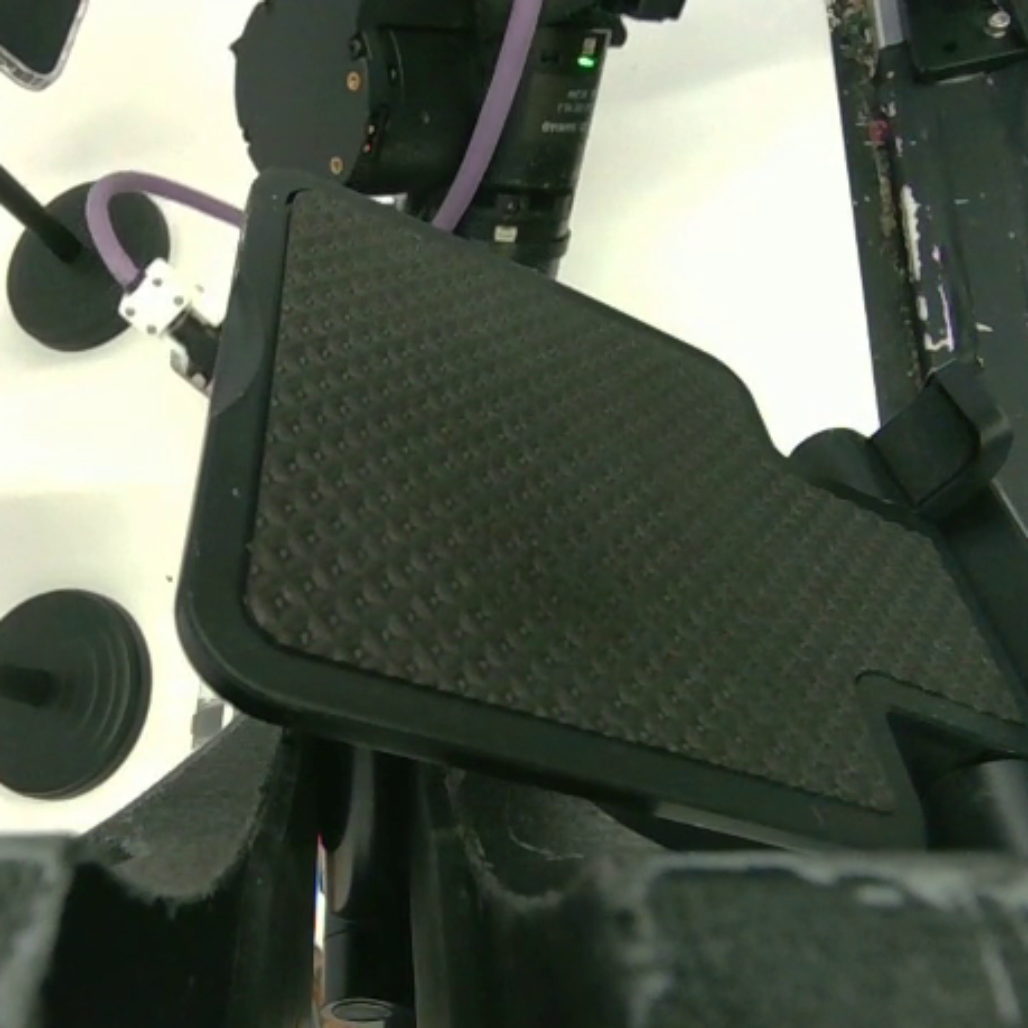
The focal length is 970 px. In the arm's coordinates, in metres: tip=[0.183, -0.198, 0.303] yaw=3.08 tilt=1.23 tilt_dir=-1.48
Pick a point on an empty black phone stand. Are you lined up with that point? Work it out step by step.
Empty black phone stand: pixel (536, 540)
Going straight down, the gripper lands at: (649, 780)
Offset right in the image ≈ 0.041 m (measured parallel to the ground, though from here the point appears left of the landing spot)
Offset up in the image ≈ -0.001 m
Image right, in the arm's axes = (cos(yaw), sin(yaw)) = (cos(3.08), sin(3.08)) = (-0.998, 0.062)
Image up, in the arm's axes = (-sin(yaw), cos(yaw)) = (-0.062, -0.998)
Move = offset right × image right + offset up × image up = 0.041 × (-0.998, 0.062) + (-0.001) × (-0.062, -0.998) = (-0.041, 0.004) m
New position = tip + move = (0.183, -0.198) + (-0.041, 0.004) = (0.142, -0.194) m
Length of the move = √((-0.041)² + 0.004²) = 0.041 m
Lined up (within 0.02 m)? 0.041 ≥ 0.02, so no
